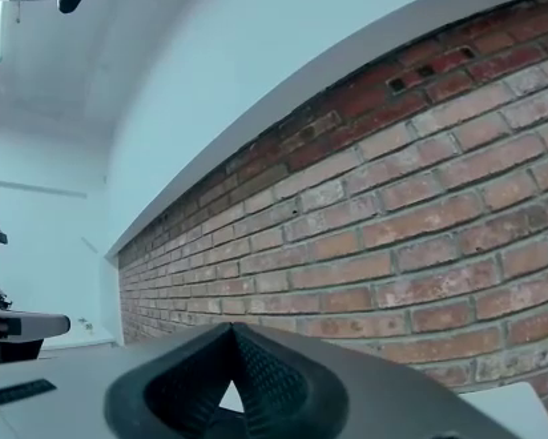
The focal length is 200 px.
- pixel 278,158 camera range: 558 mm
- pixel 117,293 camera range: 1498 mm
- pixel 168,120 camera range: 760 mm
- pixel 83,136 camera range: 1689 mm
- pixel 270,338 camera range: 89 mm
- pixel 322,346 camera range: 82 mm
